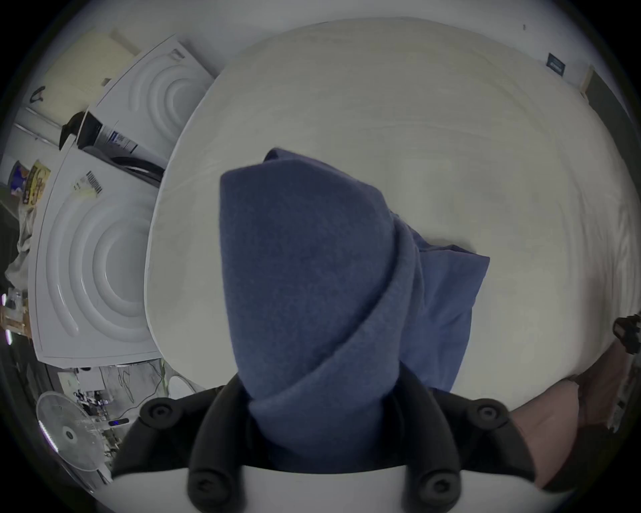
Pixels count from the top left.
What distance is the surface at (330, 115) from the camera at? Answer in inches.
8.8 inches
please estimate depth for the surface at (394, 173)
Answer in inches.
7.5 inches
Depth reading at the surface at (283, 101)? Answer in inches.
10.1 inches
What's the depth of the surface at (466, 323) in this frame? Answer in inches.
5.8 inches
